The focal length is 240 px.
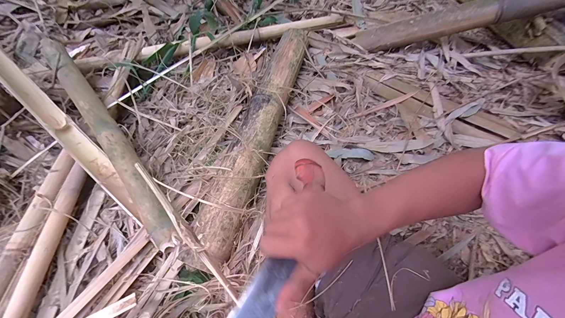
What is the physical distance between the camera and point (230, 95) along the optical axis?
2.866 ft

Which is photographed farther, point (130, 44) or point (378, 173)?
point (130, 44)

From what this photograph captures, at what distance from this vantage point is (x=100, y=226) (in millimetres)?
661

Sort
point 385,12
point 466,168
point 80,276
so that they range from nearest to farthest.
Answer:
point 466,168
point 80,276
point 385,12

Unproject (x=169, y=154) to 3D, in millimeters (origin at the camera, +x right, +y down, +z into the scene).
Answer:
(-349, -13, 737)

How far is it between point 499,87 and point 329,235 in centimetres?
80.6

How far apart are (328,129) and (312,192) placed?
497 mm

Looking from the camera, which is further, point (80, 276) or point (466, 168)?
point (80, 276)

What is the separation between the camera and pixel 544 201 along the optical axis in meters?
0.23

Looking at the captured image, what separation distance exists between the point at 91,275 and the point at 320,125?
2.436 ft

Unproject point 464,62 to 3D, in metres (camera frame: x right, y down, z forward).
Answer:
(0.595, -0.316, 0.784)

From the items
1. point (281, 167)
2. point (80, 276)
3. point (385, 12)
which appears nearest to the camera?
point (281, 167)

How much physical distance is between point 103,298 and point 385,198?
2.205ft

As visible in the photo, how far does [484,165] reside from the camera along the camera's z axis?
304mm

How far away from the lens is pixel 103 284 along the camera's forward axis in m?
0.55

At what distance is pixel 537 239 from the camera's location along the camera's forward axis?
24.8cm

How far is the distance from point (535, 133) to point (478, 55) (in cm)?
30.6

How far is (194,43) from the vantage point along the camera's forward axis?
92.7 centimetres

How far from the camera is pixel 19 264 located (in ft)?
1.91

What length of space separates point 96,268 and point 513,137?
1124mm

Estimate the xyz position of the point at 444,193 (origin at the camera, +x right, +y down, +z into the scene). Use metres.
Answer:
(0.217, 0.047, 0.319)

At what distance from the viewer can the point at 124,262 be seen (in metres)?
0.58
